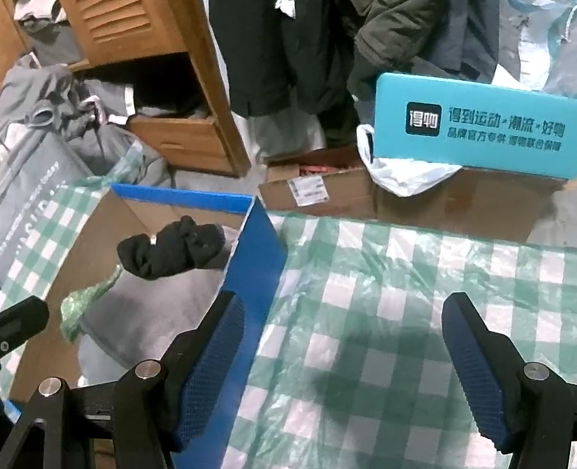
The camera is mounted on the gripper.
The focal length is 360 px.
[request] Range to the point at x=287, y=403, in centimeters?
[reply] 32.2cm
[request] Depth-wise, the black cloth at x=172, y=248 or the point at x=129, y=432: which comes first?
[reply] The point at x=129, y=432
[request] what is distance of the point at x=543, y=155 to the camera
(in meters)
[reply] 0.441m
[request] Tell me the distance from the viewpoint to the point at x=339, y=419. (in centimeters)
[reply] 31.1cm
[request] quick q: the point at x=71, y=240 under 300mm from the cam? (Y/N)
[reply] N
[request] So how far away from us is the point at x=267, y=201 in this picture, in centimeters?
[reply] 83.4cm
